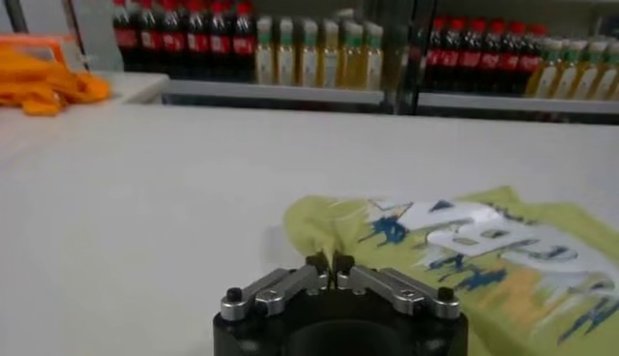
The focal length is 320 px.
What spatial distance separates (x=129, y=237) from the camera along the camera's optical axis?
258mm

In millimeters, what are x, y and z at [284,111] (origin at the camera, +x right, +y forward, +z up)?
(-44, 568, 127)

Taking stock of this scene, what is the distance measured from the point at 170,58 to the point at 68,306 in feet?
3.160

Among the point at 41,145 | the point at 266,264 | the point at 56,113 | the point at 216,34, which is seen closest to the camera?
the point at 266,264

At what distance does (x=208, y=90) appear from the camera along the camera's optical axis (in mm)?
1026

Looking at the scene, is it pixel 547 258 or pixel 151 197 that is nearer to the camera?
pixel 547 258

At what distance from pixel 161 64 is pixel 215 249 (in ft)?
3.118

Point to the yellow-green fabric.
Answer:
(319,242)

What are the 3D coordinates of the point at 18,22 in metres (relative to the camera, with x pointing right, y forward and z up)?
(-1.269, 1.387, 0.698)

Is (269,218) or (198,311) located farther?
(269,218)

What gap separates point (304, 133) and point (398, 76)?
24.14 inches

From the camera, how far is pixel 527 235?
27.6 centimetres

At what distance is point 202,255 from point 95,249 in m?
0.083

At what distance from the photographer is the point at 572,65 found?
108.5 cm

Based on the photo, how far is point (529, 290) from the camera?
0.221 m

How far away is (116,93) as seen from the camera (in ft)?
2.087

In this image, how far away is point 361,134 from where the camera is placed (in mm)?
498

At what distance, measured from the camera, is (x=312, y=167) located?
39.0 centimetres
